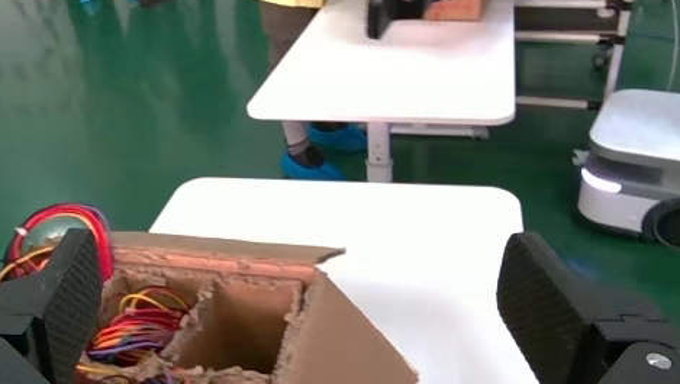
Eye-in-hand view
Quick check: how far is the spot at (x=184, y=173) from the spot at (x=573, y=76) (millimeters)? Approximately 1794 mm.
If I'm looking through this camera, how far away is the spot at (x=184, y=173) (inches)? Approximately 105.7 in.
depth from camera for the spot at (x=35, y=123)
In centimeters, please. Approximately 310.9 cm.
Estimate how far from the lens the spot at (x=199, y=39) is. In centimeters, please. Approximately 394.6 cm.
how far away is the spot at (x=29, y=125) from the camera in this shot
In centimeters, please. Approximately 311.3 cm.
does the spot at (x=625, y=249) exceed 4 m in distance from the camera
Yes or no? No.
